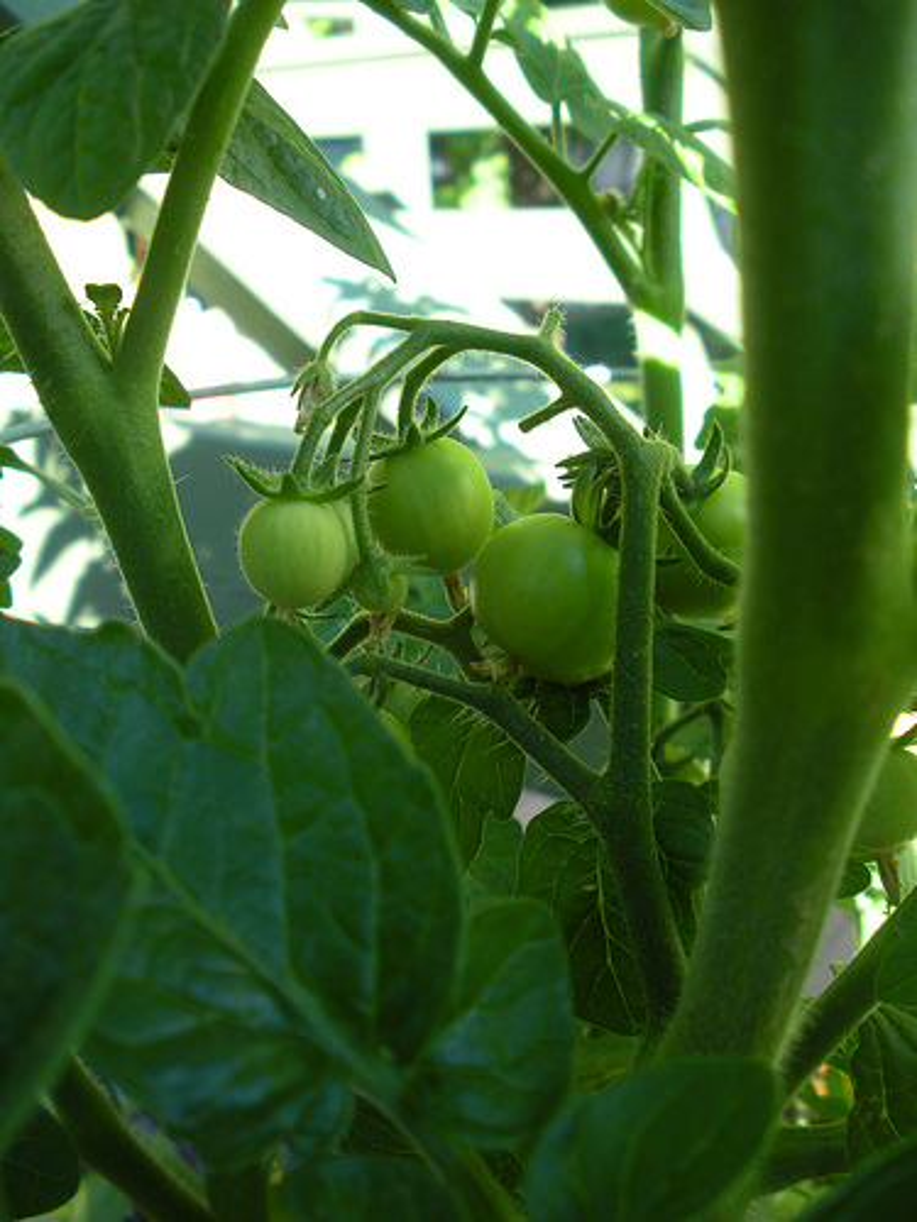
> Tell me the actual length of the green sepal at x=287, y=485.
approx. 19 mm
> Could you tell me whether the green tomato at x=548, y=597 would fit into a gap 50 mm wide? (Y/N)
Y
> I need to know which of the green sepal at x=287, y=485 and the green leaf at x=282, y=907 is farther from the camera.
the green sepal
